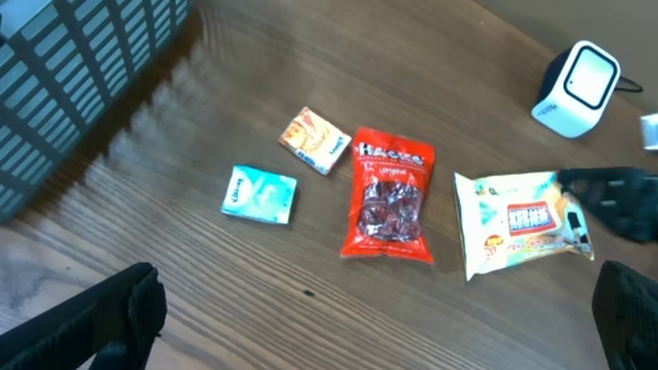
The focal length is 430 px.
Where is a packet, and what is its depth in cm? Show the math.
Location: (521, 220)
Edge pixels: (514, 174), (528, 259)
Size in the image = sqrt((528 - 514)^2 + (259 - 174)^2) = 86 px
True size: about 11.4 cm
Distance from the camera = focal length * true size / size in the image = 430 * 11.4 / 86 = 57.0 cm
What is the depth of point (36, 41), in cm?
27.0
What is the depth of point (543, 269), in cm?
59.6
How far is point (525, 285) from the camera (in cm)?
58.1
